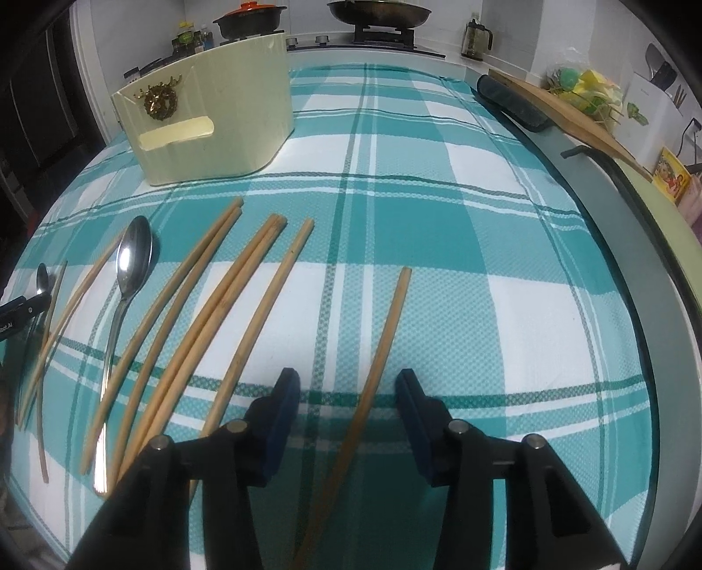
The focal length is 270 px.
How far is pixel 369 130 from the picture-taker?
252 mm

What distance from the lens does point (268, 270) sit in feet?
0.51

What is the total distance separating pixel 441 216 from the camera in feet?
0.59

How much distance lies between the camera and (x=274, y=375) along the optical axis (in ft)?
0.41

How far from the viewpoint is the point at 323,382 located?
0.12 metres

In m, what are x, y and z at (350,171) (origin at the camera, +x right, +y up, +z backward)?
(0.003, 0.111, -0.208)

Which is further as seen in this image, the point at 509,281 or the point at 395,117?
the point at 395,117

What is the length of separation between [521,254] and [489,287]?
0.05 meters

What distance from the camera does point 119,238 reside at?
0.577ft

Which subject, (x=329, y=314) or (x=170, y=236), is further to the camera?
(x=170, y=236)

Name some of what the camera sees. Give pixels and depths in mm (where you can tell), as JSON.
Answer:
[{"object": "spoon", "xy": [132, 262], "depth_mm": 146}, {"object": "table", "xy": [505, 262], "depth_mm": 159}, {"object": "wooden board", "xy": [571, 113]}, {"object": "lone chopstick", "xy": [382, 351], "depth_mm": 131}, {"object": "pale green utensil holder", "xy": [220, 118], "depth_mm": 159}]

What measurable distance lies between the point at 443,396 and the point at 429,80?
630mm

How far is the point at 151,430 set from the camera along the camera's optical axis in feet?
0.34

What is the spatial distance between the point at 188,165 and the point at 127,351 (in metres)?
0.18

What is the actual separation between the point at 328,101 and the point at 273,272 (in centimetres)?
31.9

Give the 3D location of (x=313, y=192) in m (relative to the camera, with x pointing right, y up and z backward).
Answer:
(-0.025, 0.085, -0.194)

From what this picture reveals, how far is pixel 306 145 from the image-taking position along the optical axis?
235 millimetres

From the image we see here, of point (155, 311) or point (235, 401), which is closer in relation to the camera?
point (235, 401)
